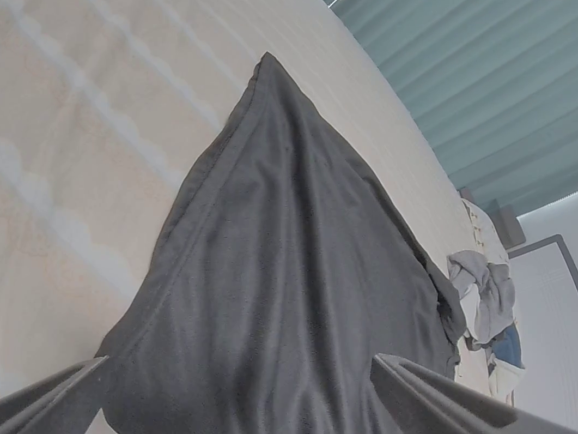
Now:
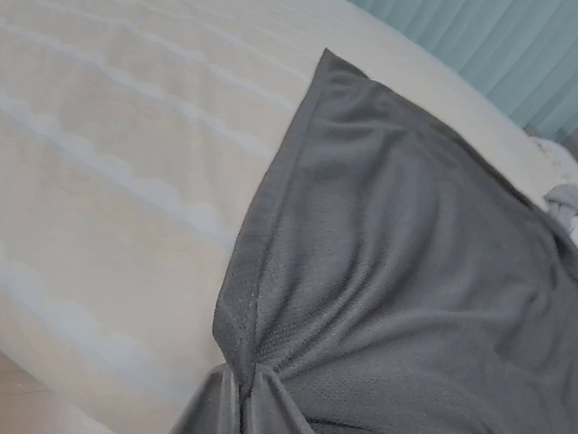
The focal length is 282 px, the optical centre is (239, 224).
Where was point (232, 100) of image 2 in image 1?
[130, 77]
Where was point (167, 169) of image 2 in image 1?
[23, 134]
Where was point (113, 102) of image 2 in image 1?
[6, 52]
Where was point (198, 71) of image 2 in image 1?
[111, 37]
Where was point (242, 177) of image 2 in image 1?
[95, 159]
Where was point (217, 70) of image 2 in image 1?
[132, 42]
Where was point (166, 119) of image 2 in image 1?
[48, 81]
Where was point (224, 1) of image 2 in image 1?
out of view
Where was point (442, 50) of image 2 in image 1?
[408, 94]
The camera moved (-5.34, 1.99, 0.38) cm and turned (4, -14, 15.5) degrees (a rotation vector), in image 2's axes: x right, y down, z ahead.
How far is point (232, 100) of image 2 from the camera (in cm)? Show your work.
Match in image 1: (130, 77)
Lens distortion: too large to triangulate
Estimated depth ~ 21.3 cm
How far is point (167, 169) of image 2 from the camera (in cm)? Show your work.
Match in image 1: (23, 134)
Lens distortion: too large to triangulate
Estimated depth ~ 15.6 cm
